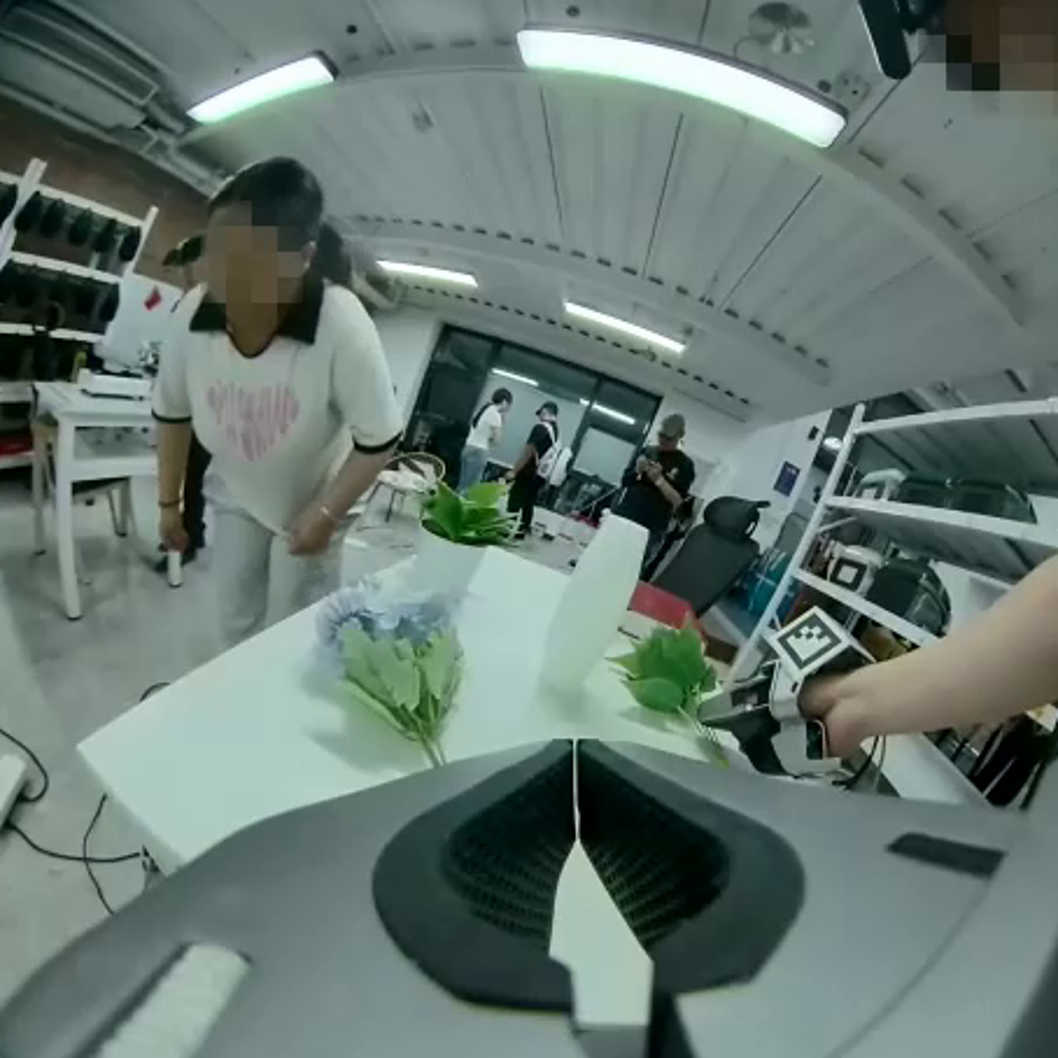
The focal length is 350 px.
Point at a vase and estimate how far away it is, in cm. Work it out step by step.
Position in the image: (597, 595)
Edges: (561, 592), (621, 619)
Size in pixels = √((621 − 561)² + (619 − 592)²) = 66 px
True size ≈ 7.1 cm
Distance from the camera = focal length × true size / size in pixels = 350 × 7.1 / 66 = 37.7 cm
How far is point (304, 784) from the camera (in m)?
0.18
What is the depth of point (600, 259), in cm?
252.9
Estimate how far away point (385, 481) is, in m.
2.59
